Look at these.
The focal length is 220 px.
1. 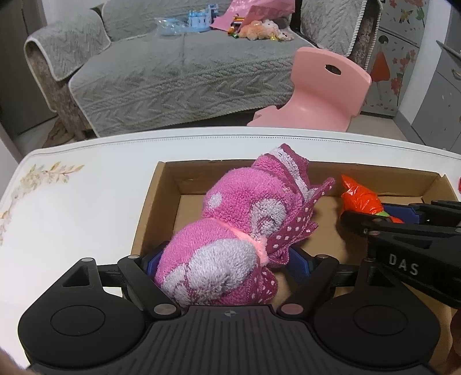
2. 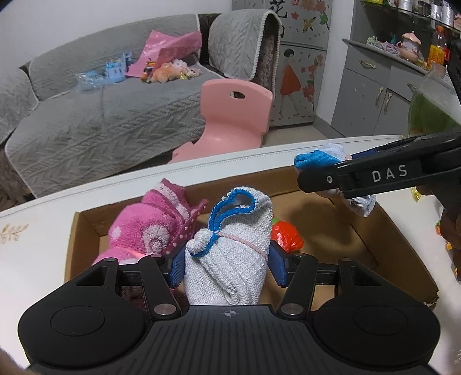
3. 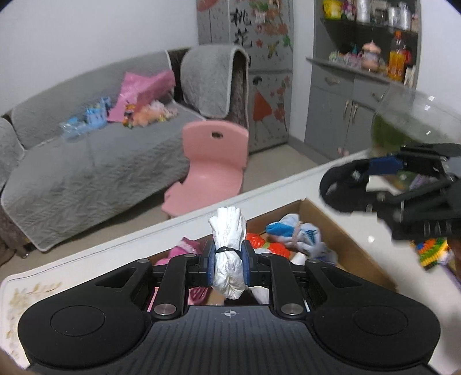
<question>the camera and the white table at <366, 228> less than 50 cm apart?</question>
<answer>Yes</answer>
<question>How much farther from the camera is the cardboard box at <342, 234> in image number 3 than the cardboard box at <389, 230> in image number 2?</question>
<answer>10.7 cm</answer>
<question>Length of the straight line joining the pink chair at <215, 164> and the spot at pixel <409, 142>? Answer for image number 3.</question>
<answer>~69.0 cm</answer>
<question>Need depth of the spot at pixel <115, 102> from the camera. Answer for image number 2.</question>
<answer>~76.9 cm</answer>
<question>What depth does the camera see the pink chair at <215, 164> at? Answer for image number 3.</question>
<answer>~85.8 cm</answer>
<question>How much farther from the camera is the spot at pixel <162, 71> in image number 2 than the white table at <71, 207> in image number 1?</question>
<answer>65.2 cm</answer>
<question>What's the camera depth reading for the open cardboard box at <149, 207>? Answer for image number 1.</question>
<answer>~15.1 cm</answer>
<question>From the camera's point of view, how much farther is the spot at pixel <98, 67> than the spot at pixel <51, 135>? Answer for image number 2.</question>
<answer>~27.6 cm</answer>
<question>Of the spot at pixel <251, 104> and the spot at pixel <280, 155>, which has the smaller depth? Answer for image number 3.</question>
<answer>The spot at pixel <251, 104></answer>
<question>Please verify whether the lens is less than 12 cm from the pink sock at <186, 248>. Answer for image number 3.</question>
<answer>No</answer>
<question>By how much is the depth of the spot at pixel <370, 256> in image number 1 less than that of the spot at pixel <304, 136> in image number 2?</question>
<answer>122.2 cm</answer>
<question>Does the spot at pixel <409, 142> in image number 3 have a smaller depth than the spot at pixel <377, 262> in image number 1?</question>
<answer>No</answer>
